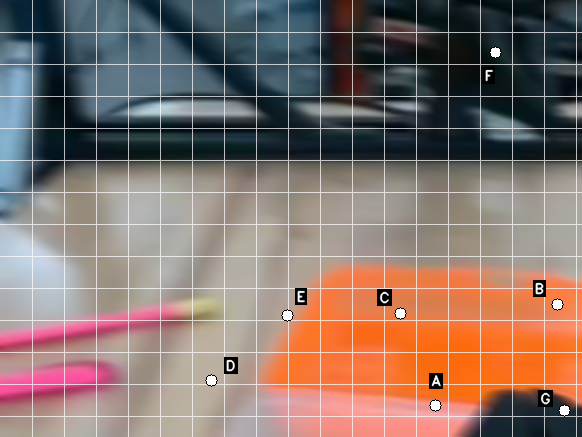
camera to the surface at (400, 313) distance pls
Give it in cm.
42.8
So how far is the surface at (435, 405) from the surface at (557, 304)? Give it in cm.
11.1
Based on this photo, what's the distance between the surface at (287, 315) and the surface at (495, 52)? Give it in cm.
20.3
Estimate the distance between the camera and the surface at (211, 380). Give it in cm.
42.3
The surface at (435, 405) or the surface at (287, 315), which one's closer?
surface at (435, 405)
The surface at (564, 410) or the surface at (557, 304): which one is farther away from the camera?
surface at (557, 304)
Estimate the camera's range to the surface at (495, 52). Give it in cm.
42.8
